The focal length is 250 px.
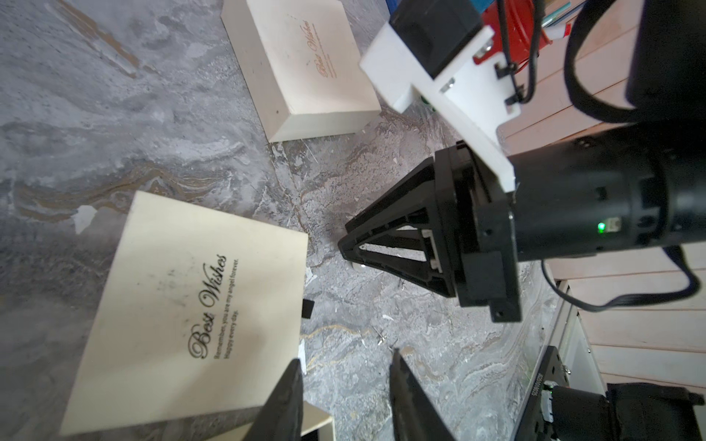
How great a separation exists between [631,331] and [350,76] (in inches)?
28.38

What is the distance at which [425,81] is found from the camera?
103mm

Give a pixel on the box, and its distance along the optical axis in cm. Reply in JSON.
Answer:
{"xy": [183, 305], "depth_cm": 10.0}

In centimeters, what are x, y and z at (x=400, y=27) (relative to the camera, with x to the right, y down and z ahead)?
(2.2, -7.5, 10.0)

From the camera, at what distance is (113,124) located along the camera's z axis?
126mm

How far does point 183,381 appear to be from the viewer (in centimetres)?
9.5

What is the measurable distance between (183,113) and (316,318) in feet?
0.480

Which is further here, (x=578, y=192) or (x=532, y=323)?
(x=532, y=323)

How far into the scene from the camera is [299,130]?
0.176m

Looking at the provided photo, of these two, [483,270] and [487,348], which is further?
[487,348]

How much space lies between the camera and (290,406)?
72mm

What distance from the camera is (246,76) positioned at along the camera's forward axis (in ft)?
0.563

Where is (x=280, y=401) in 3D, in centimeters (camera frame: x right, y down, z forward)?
(-1.9, 4.8, 7.2)

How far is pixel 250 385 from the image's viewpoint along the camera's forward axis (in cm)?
10.8

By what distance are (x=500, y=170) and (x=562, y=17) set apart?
1.257 feet

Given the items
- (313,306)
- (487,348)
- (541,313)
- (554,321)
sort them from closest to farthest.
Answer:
(313,306), (487,348), (541,313), (554,321)

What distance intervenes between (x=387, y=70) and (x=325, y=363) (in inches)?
6.52

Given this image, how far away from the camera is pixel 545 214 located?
11.3 cm
